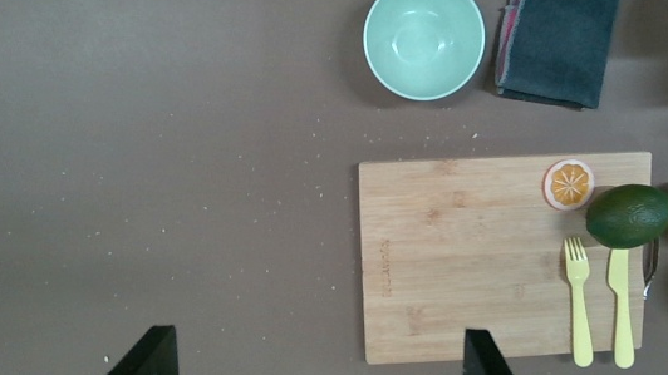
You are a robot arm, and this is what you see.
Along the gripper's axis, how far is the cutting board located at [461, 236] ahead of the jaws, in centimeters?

37.5 centimeters

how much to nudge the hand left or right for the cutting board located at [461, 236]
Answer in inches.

Right 5.2 inches

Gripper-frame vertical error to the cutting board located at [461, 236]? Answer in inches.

Down 2.6 inches

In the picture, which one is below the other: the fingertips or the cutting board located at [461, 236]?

The fingertips

